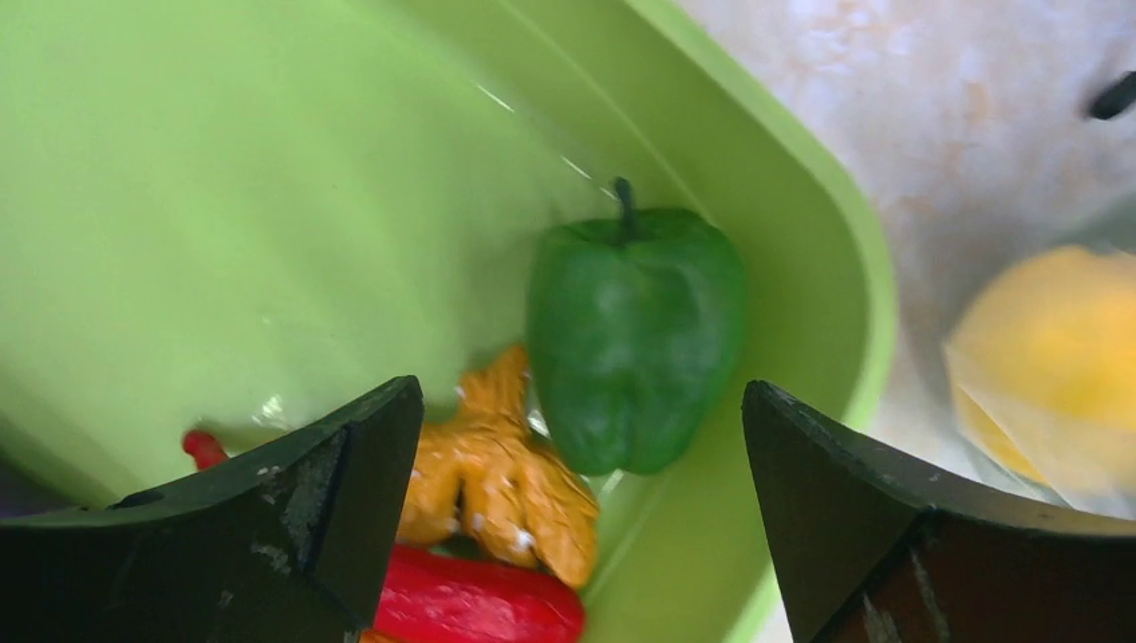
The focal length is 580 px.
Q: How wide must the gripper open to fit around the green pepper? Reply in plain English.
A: Measured across, the green pepper comes to 6.5 cm.
